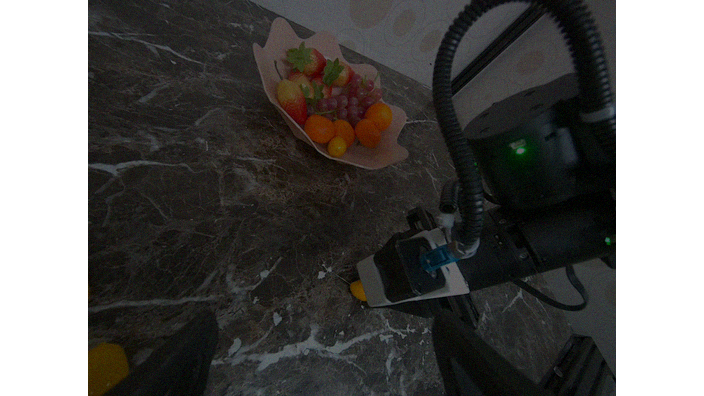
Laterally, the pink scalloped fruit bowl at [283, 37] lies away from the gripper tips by 0.052 m to the left.
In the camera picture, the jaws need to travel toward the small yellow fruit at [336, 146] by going up.
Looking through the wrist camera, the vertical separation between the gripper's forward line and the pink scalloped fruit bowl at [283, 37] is 0.137 m up.
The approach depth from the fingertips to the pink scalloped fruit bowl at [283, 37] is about 0.317 m.
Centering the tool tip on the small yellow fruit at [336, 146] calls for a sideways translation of 0.021 m to the right.
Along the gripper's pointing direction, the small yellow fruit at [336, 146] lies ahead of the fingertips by 0.235 m.
